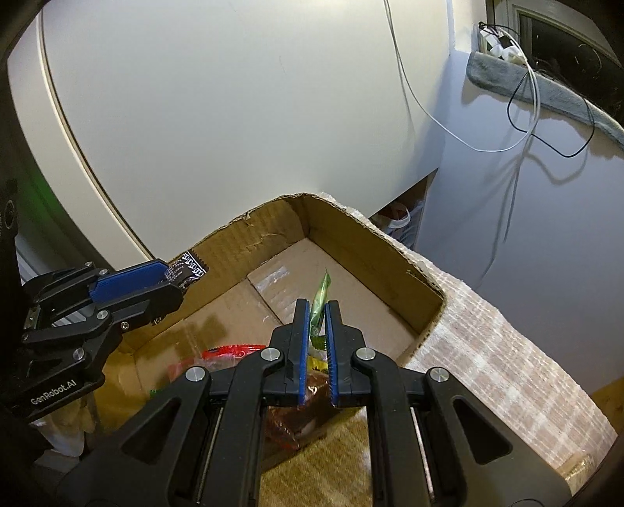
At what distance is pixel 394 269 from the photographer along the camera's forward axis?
0.164 metres

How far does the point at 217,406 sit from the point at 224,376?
11 mm

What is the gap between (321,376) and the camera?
0.131 m

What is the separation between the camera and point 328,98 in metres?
0.252

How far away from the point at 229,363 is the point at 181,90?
0.747 ft

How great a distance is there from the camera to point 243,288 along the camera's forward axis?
0.225 m

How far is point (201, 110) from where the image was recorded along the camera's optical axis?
176 mm

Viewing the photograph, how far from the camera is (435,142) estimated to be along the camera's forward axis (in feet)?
1.521

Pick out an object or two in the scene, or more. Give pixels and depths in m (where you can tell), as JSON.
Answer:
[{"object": "checked tablecloth", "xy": [495, 351], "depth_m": 0.145}, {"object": "open cardboard box", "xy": [363, 234], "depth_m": 0.180}, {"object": "thin green packet", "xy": [321, 304]}]

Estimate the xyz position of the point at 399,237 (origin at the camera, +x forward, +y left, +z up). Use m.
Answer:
(0.648, -0.242, 0.026)

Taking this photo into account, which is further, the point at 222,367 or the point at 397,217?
the point at 397,217

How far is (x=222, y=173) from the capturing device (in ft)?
0.749

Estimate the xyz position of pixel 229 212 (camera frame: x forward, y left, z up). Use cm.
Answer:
(26.0, 9.5, 3.9)

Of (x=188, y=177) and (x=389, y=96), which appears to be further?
(x=389, y=96)

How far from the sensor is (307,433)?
0.094m

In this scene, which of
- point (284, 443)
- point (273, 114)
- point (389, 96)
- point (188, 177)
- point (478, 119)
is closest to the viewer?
point (284, 443)

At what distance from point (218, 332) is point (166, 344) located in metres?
0.061

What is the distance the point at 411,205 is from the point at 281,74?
1.764 ft
